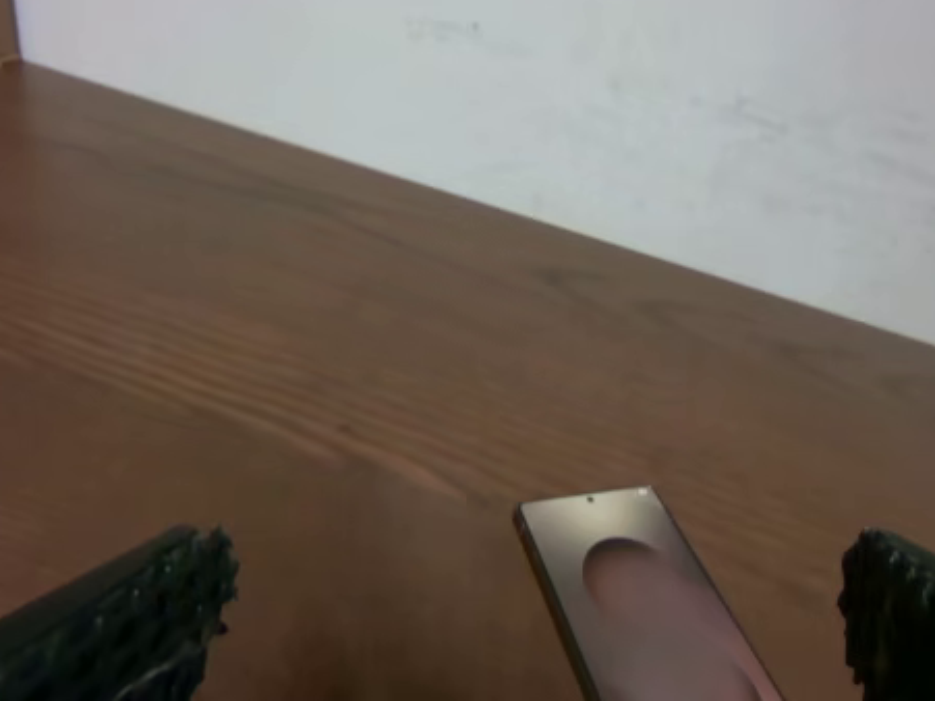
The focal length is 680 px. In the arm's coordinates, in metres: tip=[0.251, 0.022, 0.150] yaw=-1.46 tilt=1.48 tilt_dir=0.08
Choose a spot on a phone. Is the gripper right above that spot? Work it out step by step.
Phone: pixel (654, 641)
Spot straight below the gripper: below the picture
Error right in the picture ≈ 0.091 m
Error up in the picture ≈ 0.101 m
Picture right, in the arm's axes = (cos(yaw), sin(yaw)) = (cos(-1.46), sin(-1.46)) = (0.111, -0.994)
Picture up, in the arm's axes = (-sin(yaw), cos(yaw)) = (0.994, 0.111)
Move = error right * picture right + error up * picture up = 0.091 * (0.111, -0.994) + 0.101 * (0.994, 0.111) = (0.110, -0.079) m
New position = tip + move = (0.251, 0.022) + (0.110, -0.079) = (0.361, -0.057) m
Distance to move = sqrt(0.110^2 + (-0.079)^2) = 0.135 m
Lined up (within 0.02 m)? 0.135 >= 0.02, so no
